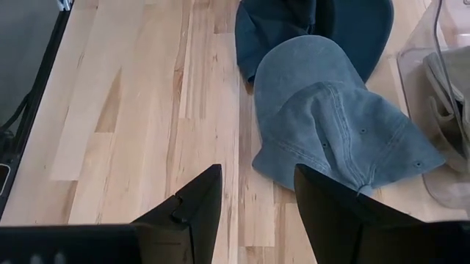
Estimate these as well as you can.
Point to a light blue cap. If something is missing from the image, reply unknown. [331, 125]
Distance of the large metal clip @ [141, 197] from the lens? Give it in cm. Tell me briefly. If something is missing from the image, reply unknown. unknown
